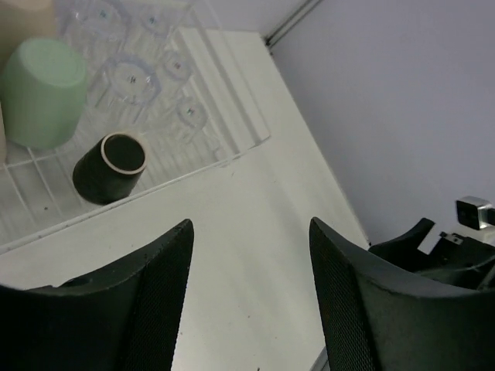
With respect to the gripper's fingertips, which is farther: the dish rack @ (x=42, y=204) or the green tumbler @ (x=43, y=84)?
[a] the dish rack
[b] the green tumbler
[a]
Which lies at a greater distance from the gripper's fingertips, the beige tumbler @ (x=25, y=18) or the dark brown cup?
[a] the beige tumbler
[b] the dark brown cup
[a]
